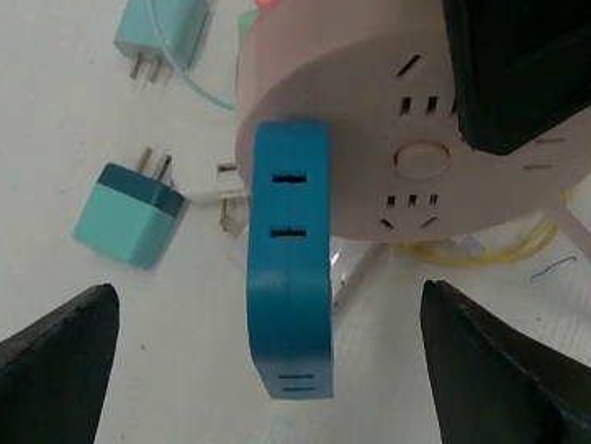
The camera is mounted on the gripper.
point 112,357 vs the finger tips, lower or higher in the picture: lower
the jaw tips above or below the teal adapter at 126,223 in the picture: below
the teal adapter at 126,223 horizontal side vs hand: left
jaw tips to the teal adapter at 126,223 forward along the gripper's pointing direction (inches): 4.8
